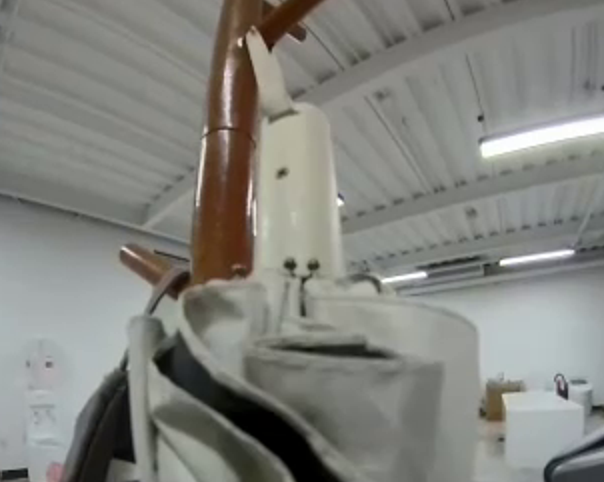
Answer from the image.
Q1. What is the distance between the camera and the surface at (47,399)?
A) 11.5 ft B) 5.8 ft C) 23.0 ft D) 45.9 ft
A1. B) 5.8 ft

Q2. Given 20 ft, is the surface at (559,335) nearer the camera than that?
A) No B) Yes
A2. B) Yes

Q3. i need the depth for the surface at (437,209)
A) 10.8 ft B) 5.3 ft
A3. A) 10.8 ft

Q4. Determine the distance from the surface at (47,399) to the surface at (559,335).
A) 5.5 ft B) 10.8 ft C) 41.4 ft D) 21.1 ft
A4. D) 21.1 ft

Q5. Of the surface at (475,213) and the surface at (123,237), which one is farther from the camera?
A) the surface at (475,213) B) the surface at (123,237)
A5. A) the surface at (475,213)

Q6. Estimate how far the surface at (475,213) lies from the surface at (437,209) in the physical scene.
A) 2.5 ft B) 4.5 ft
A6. A) 2.5 ft

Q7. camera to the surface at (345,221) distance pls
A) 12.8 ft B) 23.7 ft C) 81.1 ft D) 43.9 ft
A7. A) 12.8 ft

